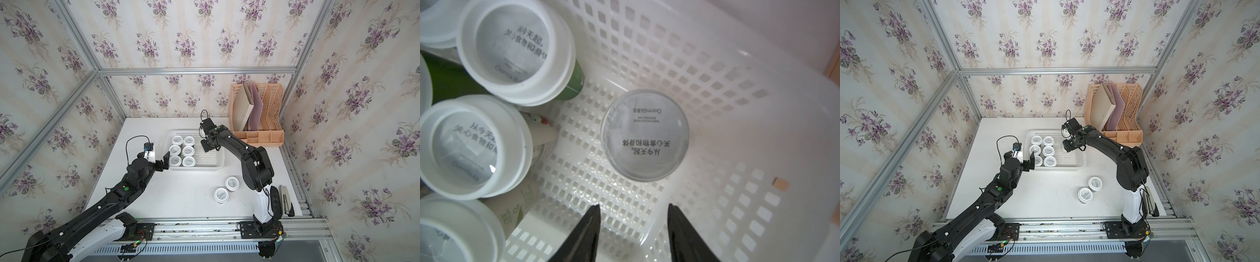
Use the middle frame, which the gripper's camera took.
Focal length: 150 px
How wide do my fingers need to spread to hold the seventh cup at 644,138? 7.0 cm
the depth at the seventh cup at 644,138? 11.6 cm
